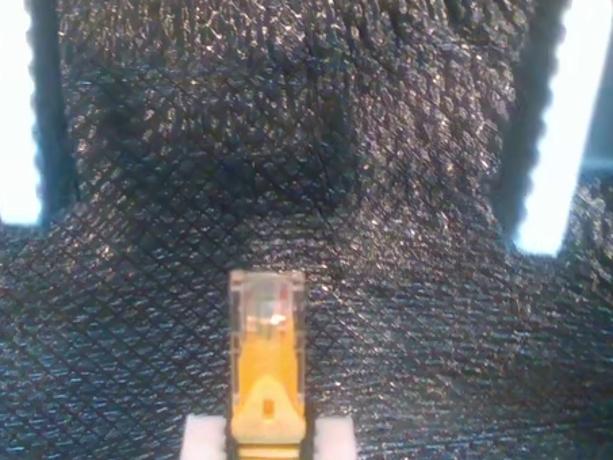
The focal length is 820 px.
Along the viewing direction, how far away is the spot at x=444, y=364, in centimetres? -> Approximately 44.0cm.
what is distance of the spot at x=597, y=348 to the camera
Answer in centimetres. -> Approximately 44.7cm.
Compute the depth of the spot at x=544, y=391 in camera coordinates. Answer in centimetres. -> Approximately 44.1cm.
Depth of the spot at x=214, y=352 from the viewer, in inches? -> Approximately 17.0in.
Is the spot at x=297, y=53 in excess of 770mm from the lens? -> No.
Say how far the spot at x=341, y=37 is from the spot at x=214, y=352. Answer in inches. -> Approximately 7.3in.
